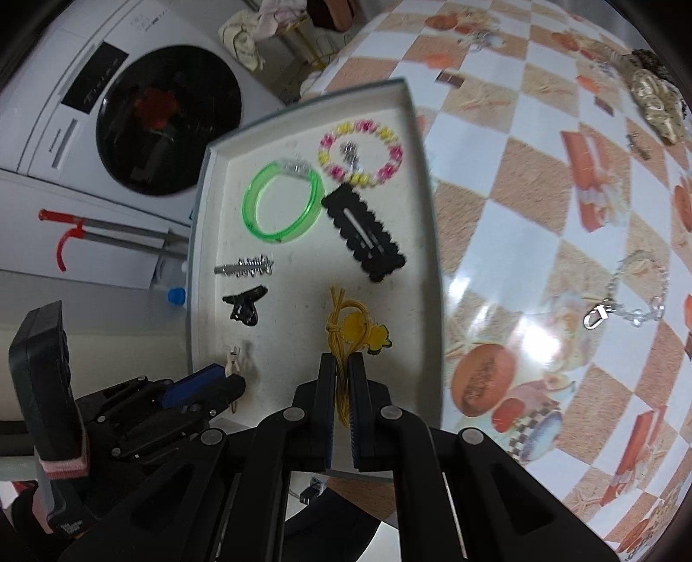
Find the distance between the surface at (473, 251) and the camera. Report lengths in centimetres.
The depth is 16.2 cm.

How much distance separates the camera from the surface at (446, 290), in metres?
It's roughly 0.168 m from the lens.

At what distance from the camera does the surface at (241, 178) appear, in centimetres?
Estimated at 24.5 cm.

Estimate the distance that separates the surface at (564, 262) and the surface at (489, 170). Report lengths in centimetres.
My estimate is 8.6 cm.

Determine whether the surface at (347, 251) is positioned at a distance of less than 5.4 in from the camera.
Nope.

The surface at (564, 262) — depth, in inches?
5.3 in or so.

